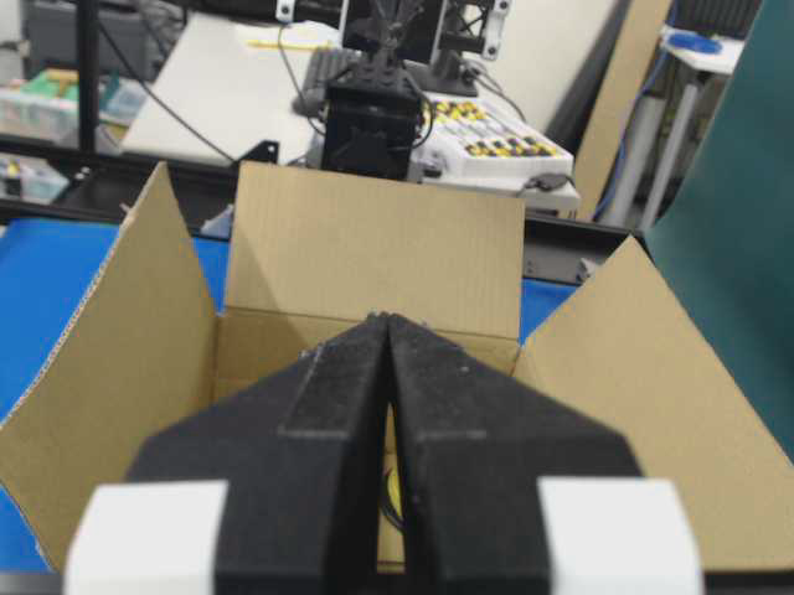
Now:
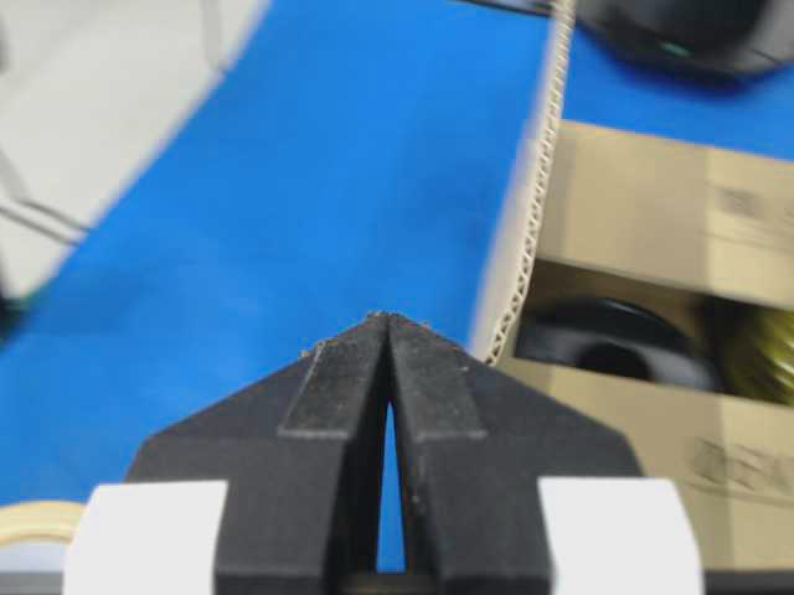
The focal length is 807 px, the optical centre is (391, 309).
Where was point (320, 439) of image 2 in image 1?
on the gripper
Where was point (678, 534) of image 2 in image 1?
on the gripper
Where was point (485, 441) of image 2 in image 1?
on the gripper
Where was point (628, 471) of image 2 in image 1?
on the gripper
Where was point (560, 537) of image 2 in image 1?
on the gripper
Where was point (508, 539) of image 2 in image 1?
on the gripper
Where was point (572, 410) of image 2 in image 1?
on the gripper
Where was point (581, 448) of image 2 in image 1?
on the gripper
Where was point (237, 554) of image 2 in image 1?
on the gripper
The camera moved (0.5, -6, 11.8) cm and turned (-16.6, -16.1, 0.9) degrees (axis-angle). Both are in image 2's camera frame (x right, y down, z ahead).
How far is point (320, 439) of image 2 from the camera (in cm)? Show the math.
Match in image 1: it moves with the camera, so can't triangulate
Estimated depth ≈ 9.6 cm
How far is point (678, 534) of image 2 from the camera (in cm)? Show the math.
Match in image 1: it moves with the camera, so can't triangulate
Estimated depth ≈ 8.0 cm
